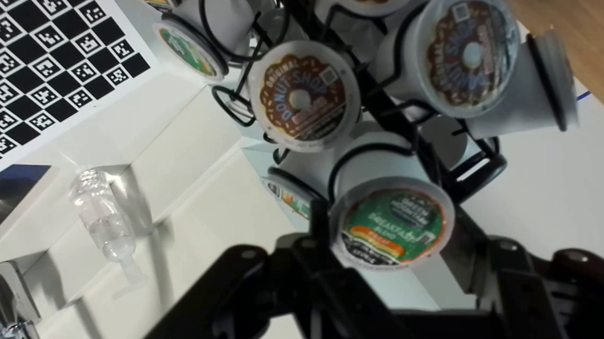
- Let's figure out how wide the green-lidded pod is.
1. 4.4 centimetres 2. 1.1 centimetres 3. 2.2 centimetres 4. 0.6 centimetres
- 1
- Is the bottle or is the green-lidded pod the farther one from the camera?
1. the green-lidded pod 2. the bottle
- 2
